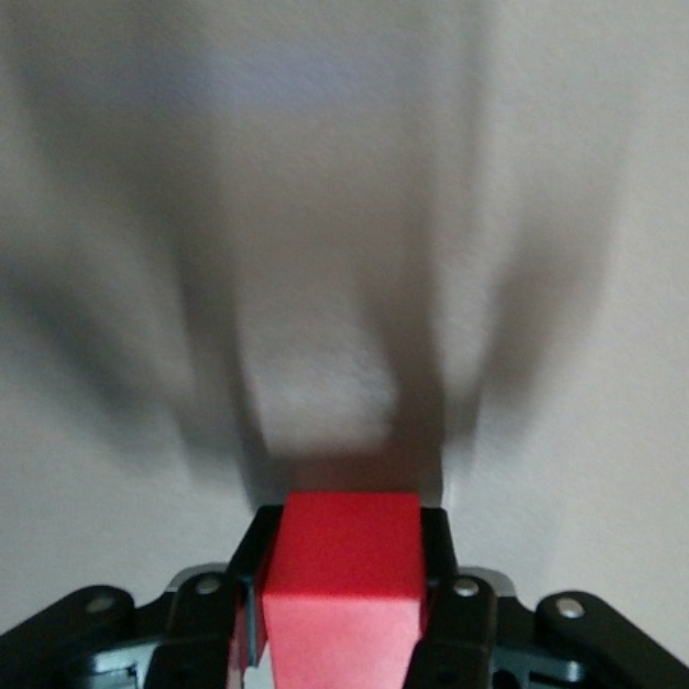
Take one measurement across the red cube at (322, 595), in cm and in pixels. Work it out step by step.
Actual span ≈ 3.3 cm
Opposite edges: (263, 595), (424, 597)
Span in the image = sqrt((424 - 263)^2 + (597 - 595)^2) = 161 px
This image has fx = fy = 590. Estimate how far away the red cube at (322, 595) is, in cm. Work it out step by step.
Depth = focal length * actual span / span in the image = 590 * 3.3 / 161 = 12.1 cm
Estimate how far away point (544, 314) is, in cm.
13.0
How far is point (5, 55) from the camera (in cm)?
10.4
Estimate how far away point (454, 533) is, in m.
0.159
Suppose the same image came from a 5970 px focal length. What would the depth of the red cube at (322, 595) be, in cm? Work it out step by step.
Depth = focal length * actual span / span in the image = 5970 * 3.3 / 161 = 122.4 cm
